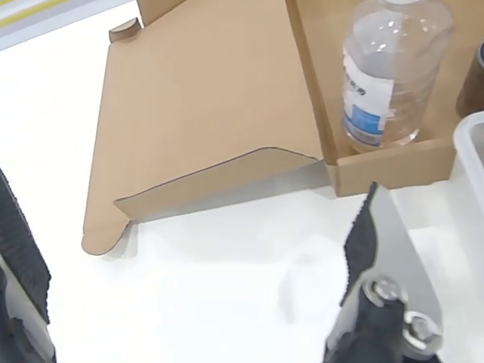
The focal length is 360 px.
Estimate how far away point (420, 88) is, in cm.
25.5
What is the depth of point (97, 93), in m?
0.52
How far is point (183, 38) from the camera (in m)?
0.46
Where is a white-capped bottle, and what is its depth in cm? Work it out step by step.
Pixel: (400, 34)
Edge pixels: (350, 32), (440, 62)
Apparent size = sqrt((440 - 350)^2 + (62 - 32)^2) = 95 px
Real size: about 6.3 cm
Depth = focal length * real size / apparent size = 360 * 6.3 / 95 = 23.9 cm
